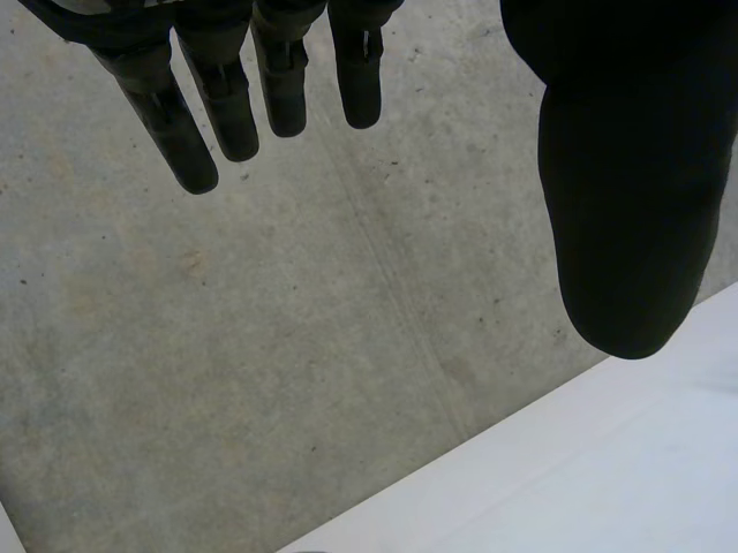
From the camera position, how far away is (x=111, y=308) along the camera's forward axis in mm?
591

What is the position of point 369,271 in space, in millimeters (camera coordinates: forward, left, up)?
(666, 1, 13)

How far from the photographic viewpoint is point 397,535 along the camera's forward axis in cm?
52.6

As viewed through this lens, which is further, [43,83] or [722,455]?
[43,83]

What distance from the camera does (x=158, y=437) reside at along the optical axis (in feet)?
1.953

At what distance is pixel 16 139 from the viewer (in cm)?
57.8

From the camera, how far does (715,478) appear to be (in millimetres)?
392

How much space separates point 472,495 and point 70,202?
0.627 meters

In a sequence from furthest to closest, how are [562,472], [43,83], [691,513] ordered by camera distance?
[43,83], [562,472], [691,513]

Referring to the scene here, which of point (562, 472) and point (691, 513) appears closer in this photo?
point (691, 513)

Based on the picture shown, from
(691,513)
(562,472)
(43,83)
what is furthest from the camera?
(43,83)

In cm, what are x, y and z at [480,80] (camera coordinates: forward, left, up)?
(71.9, -17.6, 32.0)

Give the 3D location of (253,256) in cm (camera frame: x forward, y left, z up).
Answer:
(63.2, 16.3, 3.4)

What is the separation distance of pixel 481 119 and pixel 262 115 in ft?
1.110

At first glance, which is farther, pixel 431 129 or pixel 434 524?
pixel 431 129

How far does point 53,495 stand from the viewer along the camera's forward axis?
56.7 cm

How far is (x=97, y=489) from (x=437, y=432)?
46.4 cm

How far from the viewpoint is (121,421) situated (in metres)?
0.587

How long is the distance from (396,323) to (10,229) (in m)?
0.522

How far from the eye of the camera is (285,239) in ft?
2.109

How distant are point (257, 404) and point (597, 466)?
1.392 feet

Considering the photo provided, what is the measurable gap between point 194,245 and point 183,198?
6.6 cm

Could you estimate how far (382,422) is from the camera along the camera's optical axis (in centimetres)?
65.8
